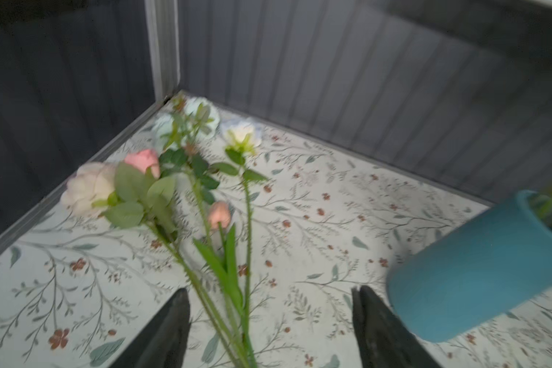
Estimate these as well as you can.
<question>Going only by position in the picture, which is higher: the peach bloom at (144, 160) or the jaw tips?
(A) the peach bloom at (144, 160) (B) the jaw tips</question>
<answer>(A) the peach bloom at (144, 160)</answer>
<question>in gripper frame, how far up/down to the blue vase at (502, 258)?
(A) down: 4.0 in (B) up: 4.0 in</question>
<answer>(A) down: 4.0 in</answer>
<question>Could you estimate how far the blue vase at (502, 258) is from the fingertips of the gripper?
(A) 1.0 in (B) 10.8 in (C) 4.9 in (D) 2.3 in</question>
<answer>(B) 10.8 in</answer>
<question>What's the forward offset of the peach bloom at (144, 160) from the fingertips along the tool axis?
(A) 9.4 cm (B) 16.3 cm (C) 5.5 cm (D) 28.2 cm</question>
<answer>(D) 28.2 cm</answer>
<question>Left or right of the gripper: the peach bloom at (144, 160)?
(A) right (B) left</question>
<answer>(B) left</answer>
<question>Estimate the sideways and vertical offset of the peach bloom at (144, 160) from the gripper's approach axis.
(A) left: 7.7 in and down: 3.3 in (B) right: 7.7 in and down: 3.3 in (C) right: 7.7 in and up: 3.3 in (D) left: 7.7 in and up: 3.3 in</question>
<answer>(A) left: 7.7 in and down: 3.3 in</answer>
